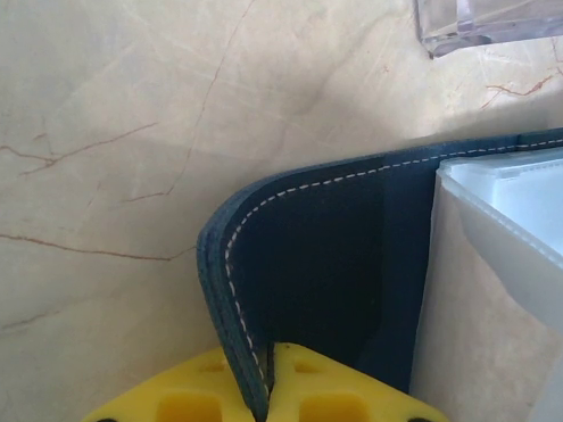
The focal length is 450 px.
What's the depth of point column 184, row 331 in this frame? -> ~85 millimeters
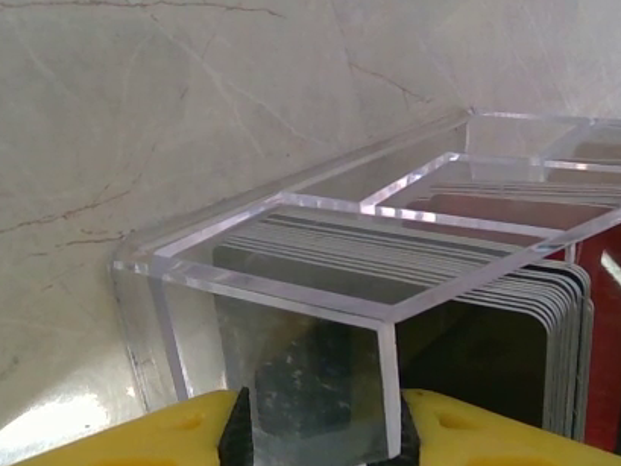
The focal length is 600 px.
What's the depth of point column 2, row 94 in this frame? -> ~81 millimeters
